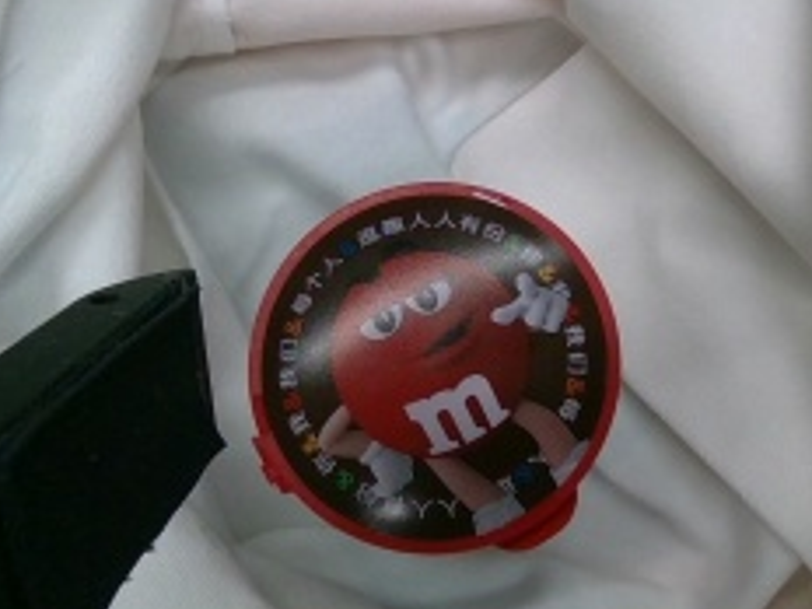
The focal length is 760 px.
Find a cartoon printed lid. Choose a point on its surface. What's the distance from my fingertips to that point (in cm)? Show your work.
Where the fingertips would meet: pixel (586, 311), depth: about 11.2 cm
Cartoon printed lid: pixel (439, 351), depth: about 12.9 cm
Forward = object depth - fingertip depth = 12.9 - 11.2 = 1.7 cm
Right of the fingertips: about -2.3 cm
Down from the fingertips: about 0.7 cm
Total distance = sqrt(forward^2 + right^2 + down^2) = sqrt(1.7^2 + (-2.3)^2 + 0.7^2) = 2.9 cm
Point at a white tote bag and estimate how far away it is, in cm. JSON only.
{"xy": [113, 68], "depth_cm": 16.9}
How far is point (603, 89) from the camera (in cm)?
21.3
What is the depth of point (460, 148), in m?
0.217
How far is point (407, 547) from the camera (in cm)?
12.6
